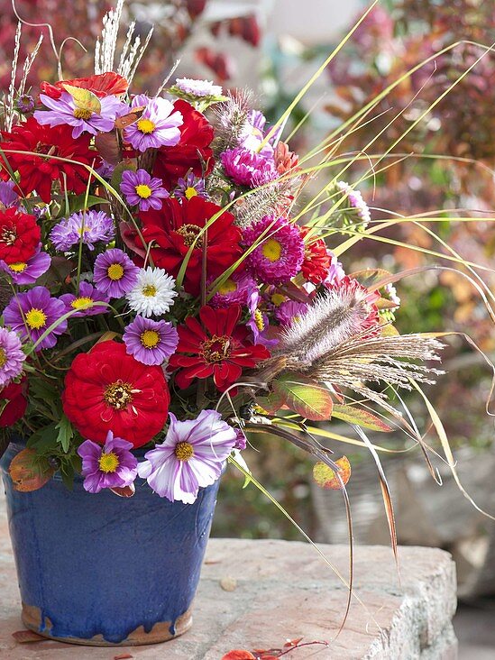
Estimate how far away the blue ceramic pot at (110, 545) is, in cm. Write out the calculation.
Endpoints: (6, 502), (216, 502)
Actual span ~ 16.6 cm
Span in pixels = 216 - 6 = 210 px
Focal length ~ 2590 px
Depth = focal length * actual span / span in pixels = 2590 * 16.6 / 210 = 204.7 cm
